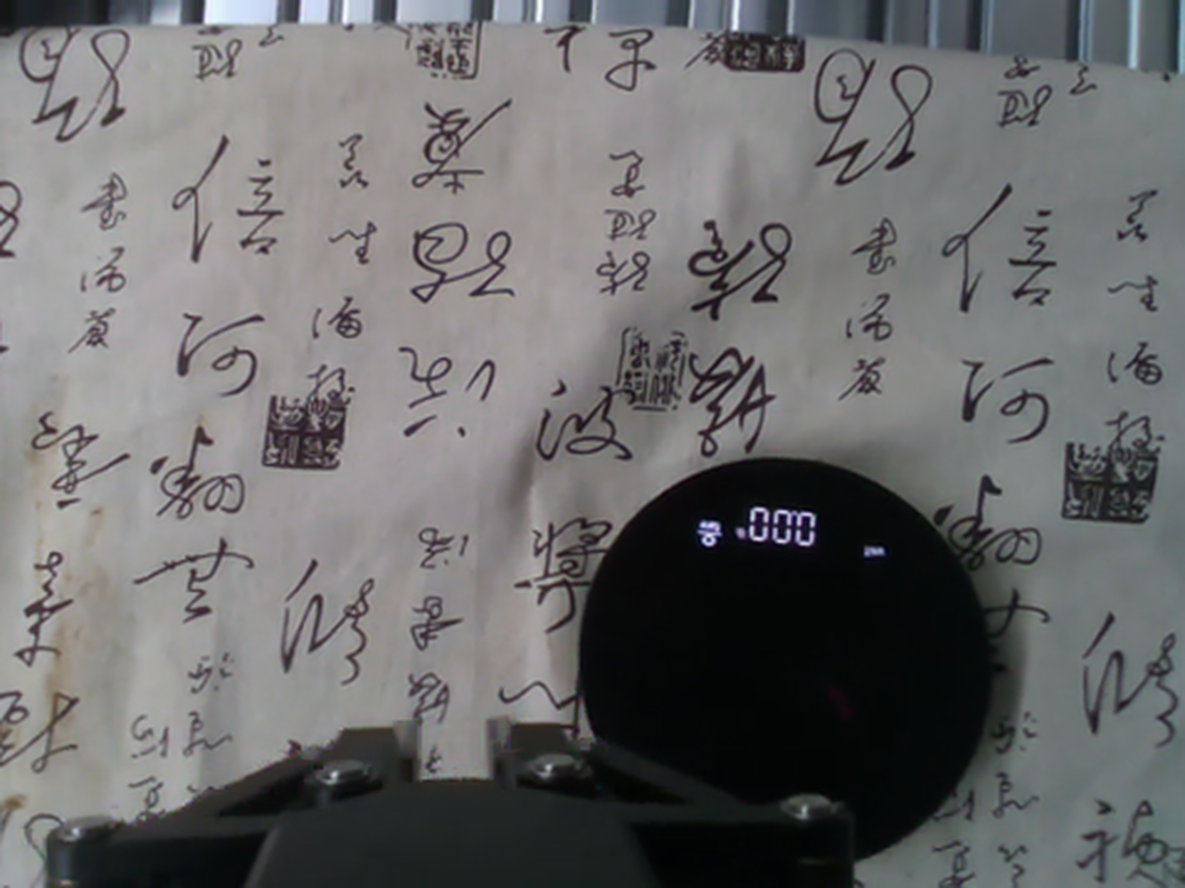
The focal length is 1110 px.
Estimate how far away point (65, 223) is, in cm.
44.8
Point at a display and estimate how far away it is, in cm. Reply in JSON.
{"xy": [788, 632], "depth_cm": 40.3}
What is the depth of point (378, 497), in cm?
43.0
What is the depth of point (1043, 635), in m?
0.419
